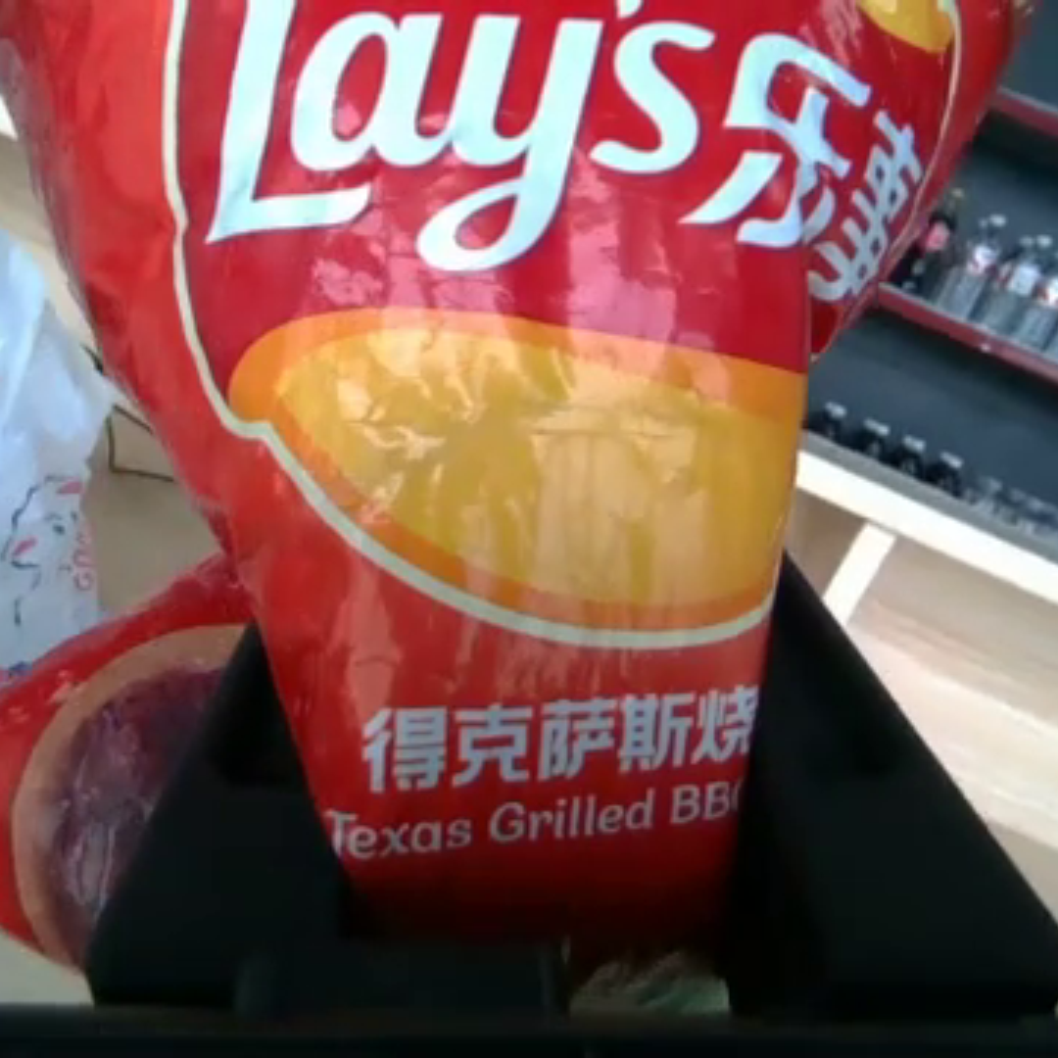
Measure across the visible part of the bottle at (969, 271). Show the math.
True span ≈ 24.8 cm
Edges: (947, 312), (1001, 215)
Span in the image = √((1001 - 947)² + (312 - 215)²) = 111 px
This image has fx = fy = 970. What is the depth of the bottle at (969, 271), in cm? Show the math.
Distance from the camera = focal length · true span / span in the image = 970 · 24.8 / 111 = 216.7 cm
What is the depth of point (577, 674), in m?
0.072
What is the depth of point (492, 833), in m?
0.074
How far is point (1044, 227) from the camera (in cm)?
221.2
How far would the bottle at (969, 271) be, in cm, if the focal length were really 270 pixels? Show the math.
Distance from the camera = focal length · true span / span in the image = 270 · 24.8 / 111 = 60.3 cm
